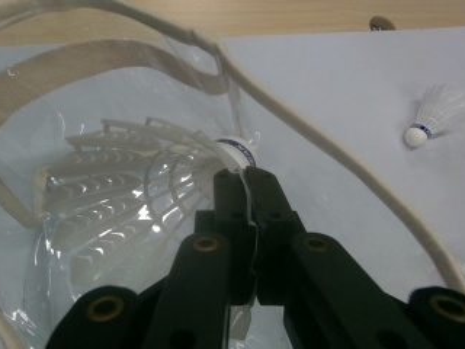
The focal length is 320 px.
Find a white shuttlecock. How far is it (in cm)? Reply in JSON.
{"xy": [445, 109], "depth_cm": 39.1}
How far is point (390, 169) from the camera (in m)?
0.396
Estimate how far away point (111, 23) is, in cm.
36.5
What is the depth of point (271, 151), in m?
0.363
